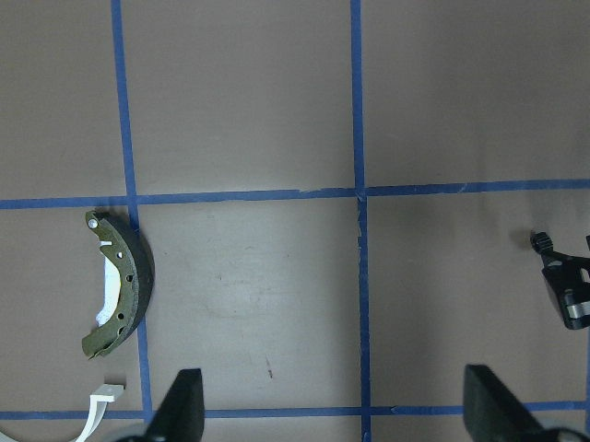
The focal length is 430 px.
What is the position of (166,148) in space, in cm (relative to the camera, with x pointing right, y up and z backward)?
(-14.1, 7.6, -44.5)

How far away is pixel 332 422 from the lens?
1.590 feet

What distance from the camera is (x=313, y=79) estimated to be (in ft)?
1.410

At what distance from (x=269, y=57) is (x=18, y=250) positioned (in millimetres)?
339

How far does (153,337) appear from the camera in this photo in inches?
18.77

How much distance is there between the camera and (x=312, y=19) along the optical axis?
421mm

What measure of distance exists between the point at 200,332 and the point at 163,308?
0.048 m

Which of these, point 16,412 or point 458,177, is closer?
point 458,177

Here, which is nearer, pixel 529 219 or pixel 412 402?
pixel 529 219

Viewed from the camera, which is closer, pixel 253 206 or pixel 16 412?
pixel 253 206

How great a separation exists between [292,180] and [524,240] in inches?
9.77

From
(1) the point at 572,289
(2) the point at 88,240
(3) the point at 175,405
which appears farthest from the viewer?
(2) the point at 88,240

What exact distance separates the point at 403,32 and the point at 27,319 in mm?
503

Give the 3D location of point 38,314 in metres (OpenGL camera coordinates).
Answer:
(-0.294, -0.103, -0.476)

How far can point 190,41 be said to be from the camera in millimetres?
427

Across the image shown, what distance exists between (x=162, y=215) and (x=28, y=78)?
0.636 feet

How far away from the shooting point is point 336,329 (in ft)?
1.537

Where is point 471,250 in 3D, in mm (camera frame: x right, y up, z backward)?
(176, -29, -450)

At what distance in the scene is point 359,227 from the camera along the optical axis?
45.1 centimetres

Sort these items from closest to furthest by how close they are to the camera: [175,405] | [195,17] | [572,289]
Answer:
1. [175,405]
2. [572,289]
3. [195,17]

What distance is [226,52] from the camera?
428mm

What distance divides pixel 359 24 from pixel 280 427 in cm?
43.9

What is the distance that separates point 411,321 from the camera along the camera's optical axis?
1.523ft
